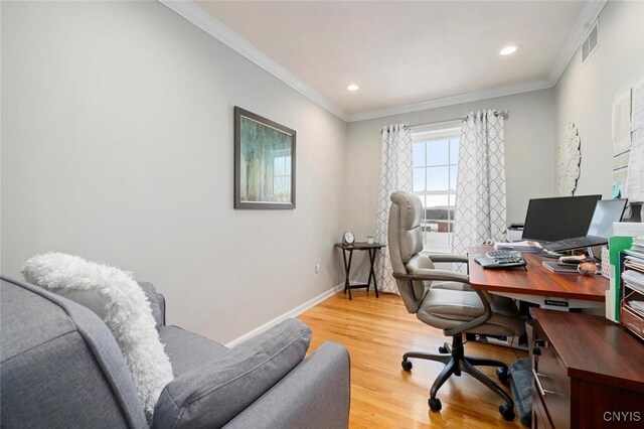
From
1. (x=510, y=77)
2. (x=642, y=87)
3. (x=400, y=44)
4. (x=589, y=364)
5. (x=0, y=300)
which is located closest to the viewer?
(x=0, y=300)

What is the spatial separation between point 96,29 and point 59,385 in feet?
5.73

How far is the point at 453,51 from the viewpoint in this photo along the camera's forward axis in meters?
2.39

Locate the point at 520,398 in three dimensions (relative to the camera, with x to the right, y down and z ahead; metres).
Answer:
(1.07, 0.99, 1.50)

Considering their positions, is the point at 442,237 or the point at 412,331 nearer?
the point at 412,331

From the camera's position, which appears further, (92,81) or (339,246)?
(339,246)

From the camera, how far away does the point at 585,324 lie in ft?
2.91

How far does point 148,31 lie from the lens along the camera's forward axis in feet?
5.43

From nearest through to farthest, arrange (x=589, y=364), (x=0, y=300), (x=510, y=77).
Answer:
(x=0, y=300) → (x=589, y=364) → (x=510, y=77)

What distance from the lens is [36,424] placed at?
375mm

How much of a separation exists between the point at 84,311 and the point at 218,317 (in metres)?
1.77

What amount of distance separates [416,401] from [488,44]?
269 centimetres

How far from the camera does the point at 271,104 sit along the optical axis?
8.57ft

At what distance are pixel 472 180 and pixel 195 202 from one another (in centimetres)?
290

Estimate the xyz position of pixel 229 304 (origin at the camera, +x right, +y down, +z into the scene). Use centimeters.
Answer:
(-72, 70, 219)

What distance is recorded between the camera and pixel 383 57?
2484mm

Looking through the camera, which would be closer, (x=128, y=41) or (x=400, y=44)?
(x=128, y=41)

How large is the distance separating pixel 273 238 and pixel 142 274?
3.89ft

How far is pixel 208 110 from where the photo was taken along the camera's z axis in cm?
203

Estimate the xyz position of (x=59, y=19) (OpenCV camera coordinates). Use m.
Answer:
(-1.21, -0.90, 1.30)

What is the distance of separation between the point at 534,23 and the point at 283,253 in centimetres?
274

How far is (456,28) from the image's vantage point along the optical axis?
82.5 inches

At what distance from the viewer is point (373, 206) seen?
3861 millimetres
